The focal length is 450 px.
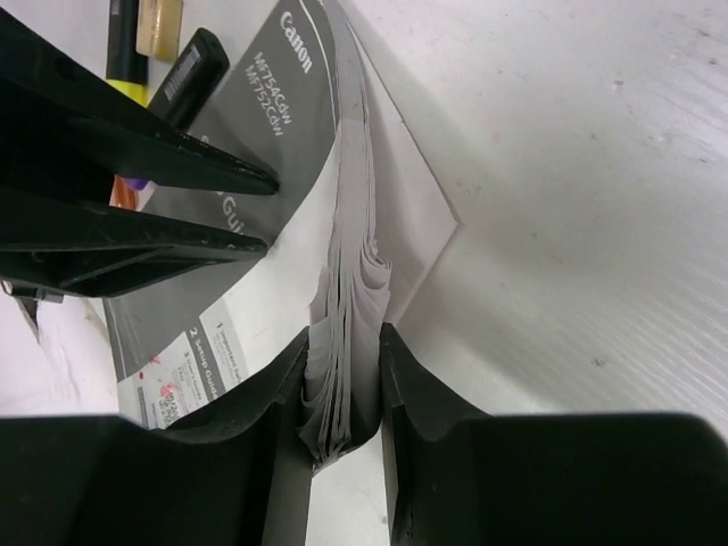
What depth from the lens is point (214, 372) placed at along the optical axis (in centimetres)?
25.5

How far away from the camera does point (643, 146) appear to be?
0.12 meters

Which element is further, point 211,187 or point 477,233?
point 211,187

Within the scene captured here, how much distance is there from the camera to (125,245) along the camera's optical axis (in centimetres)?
15.5

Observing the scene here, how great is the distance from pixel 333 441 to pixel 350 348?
0.077 ft

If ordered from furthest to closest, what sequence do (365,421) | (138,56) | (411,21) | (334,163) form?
(138,56) > (334,163) > (411,21) > (365,421)

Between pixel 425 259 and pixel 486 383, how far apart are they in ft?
0.17

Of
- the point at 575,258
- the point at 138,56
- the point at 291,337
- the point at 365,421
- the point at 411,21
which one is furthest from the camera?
the point at 138,56

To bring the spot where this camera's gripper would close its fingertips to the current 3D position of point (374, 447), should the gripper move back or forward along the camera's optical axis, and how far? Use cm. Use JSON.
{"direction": "forward", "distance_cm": 5.0}

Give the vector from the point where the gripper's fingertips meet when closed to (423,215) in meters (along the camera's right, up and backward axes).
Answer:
(0.027, 0.042, -0.018)

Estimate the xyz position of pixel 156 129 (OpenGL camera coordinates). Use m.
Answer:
(-0.077, 0.054, -0.163)

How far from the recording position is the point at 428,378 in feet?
0.32

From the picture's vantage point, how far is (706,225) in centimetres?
11.7

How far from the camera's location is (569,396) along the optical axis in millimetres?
145

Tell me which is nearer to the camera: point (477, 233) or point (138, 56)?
point (477, 233)

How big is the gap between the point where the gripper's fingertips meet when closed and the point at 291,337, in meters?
0.07

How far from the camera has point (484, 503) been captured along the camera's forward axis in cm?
3.0

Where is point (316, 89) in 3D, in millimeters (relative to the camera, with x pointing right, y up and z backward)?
(-20, 76, -183)

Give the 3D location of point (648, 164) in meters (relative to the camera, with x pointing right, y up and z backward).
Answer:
(0.078, 0.031, -0.123)

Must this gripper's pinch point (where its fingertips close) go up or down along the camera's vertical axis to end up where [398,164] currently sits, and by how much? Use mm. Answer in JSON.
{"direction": "up", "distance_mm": 62}

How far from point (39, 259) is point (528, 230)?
176 mm

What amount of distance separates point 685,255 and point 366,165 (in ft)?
0.34

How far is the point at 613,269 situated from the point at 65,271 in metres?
0.20

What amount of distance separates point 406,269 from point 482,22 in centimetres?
8.8

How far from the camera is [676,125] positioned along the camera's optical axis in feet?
0.39

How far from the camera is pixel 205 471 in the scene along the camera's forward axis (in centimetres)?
4.3
